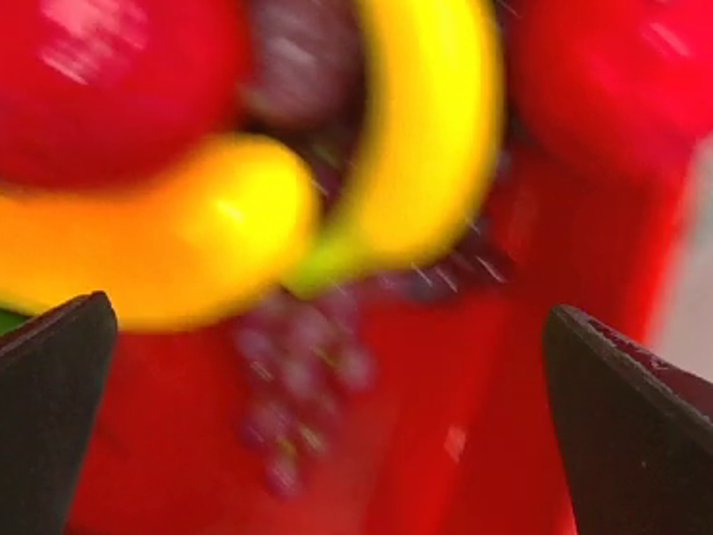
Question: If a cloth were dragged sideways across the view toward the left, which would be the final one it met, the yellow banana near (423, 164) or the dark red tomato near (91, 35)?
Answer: the dark red tomato

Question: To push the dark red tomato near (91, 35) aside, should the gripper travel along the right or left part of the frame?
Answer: left

